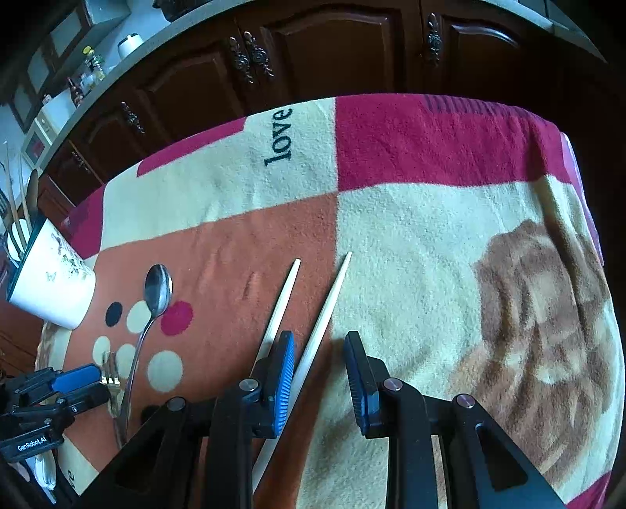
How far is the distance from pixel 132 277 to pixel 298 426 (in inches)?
8.47

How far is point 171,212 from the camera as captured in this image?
0.696ft

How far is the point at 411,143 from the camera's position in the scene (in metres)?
0.157

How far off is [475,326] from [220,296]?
16.5 centimetres

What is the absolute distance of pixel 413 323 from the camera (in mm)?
123

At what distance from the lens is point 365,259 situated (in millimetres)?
149

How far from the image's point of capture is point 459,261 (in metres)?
0.133

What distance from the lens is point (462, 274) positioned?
0.423 feet

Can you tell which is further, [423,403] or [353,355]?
[353,355]

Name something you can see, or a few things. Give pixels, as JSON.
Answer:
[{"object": "cup", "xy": [55, 282]}]

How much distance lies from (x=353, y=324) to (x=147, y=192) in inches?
10.47

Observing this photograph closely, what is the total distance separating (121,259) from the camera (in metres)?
0.217

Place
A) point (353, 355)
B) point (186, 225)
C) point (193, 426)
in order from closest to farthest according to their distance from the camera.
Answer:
1. point (193, 426)
2. point (353, 355)
3. point (186, 225)

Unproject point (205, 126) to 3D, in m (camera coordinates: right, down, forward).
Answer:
(-0.312, -0.433, 0.536)

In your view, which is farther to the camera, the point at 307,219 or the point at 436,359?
the point at 307,219

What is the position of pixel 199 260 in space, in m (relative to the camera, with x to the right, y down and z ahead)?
(-0.095, -0.015, 0.182)

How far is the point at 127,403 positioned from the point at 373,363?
0.190 metres

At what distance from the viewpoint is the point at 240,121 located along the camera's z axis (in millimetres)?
189
